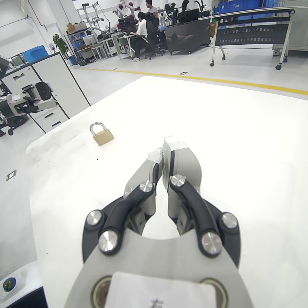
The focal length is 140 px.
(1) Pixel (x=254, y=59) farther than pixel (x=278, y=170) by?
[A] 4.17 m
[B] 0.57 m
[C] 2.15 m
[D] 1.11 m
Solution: C
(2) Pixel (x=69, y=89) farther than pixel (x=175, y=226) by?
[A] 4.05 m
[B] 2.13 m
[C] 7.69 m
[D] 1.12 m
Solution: B
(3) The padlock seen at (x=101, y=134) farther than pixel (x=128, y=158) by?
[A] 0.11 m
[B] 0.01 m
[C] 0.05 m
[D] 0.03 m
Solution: C
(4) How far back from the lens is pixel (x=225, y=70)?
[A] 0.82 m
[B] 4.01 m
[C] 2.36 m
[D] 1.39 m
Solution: C
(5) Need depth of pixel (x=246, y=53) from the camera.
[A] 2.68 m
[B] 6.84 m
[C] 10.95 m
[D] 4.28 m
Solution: A
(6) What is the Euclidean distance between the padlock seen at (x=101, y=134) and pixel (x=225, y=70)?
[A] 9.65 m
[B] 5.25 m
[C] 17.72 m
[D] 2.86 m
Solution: D
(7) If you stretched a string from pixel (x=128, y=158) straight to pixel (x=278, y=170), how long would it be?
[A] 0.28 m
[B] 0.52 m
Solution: A
